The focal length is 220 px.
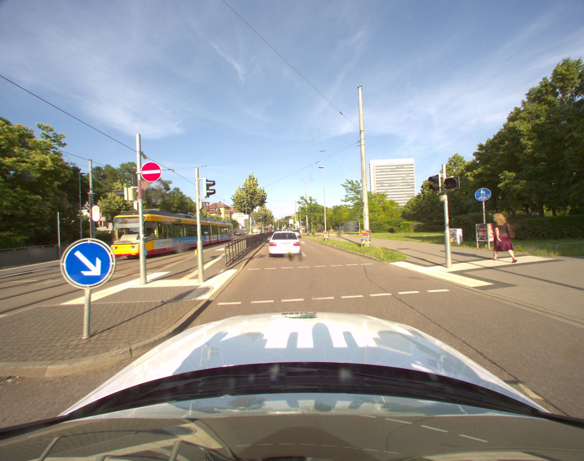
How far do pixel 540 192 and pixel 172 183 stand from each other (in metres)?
26.4

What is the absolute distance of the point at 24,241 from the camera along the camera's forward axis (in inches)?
728

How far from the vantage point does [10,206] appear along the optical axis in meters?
18.0

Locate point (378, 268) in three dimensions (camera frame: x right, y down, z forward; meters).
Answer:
(3.03, 1.43, 8.02)

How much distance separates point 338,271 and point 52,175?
28.3 meters

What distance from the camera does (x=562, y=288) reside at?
4564 mm

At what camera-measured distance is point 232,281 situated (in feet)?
22.0

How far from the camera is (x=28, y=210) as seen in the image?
71.8 feet

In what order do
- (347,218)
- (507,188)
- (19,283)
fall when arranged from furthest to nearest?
(347,218)
(507,188)
(19,283)

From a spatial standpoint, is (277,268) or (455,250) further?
(455,250)

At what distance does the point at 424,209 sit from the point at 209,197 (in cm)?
6139

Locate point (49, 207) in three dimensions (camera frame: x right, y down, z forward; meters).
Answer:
(-23.52, -2.07, 20.82)

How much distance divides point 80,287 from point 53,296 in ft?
3.09

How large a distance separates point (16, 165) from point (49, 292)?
65.5 ft

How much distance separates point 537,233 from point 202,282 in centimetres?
1990

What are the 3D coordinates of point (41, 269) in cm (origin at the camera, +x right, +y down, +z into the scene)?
(-1194, 187, 1023)

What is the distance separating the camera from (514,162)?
807 inches

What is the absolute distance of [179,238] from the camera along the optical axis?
18.4 metres

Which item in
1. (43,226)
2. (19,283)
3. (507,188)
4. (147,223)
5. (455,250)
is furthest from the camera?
(43,226)

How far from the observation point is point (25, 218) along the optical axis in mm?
19493

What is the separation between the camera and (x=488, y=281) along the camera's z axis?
216 inches

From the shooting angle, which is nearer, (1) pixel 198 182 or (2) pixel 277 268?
(1) pixel 198 182

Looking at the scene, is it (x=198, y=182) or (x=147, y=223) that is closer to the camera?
(x=198, y=182)
